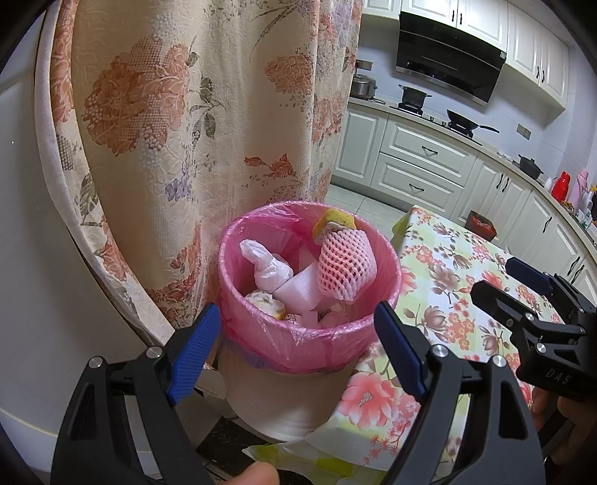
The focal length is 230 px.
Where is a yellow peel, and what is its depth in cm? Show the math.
Location: (336, 218)
Edge pixels: (312, 232), (350, 215)
Span in pixels = sqrt((350 - 312)^2 + (232 - 215)^2) = 42 px
Actual span ≈ 6.6 cm
Depth = focal length * actual span / span in pixels = 230 * 6.6 / 42 = 36.1 cm
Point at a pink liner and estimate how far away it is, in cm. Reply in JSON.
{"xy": [261, 336], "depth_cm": 20.6}
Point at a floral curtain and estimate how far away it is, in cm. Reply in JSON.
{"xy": [179, 131], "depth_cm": 15.9}
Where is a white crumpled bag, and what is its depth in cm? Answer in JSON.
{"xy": [267, 267], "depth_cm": 35.2}
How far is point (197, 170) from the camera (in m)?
0.240
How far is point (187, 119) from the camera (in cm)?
17.3
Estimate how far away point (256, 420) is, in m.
0.287
